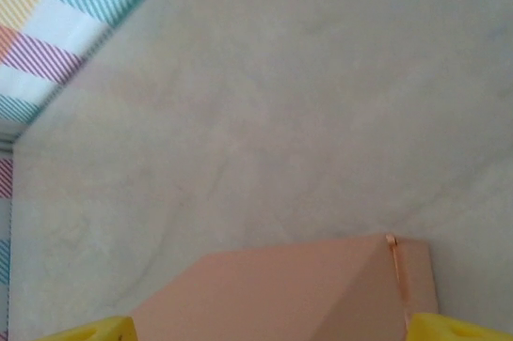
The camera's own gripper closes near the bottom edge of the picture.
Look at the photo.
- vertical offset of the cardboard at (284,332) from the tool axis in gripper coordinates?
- You'd move 3.3 cm down.
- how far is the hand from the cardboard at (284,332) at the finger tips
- I estimate 4.7 cm.
